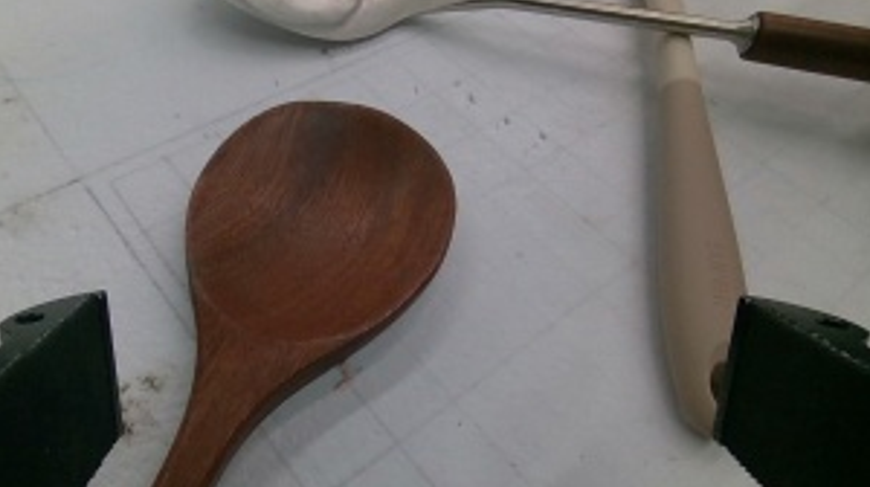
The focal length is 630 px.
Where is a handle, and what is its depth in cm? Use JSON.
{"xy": [842, 50], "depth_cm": 22.2}
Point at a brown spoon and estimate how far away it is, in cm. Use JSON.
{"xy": [320, 210], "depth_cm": 18.5}
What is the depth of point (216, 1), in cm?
25.9
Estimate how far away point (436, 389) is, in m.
0.167
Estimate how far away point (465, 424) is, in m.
0.163
